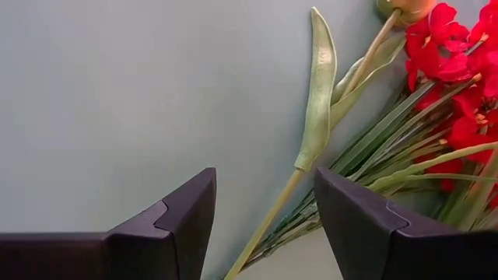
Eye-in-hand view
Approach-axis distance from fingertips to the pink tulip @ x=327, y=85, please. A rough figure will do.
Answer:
~6 cm
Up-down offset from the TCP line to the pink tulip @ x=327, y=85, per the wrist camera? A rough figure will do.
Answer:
up: 3 cm
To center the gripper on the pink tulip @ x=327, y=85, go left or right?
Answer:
right
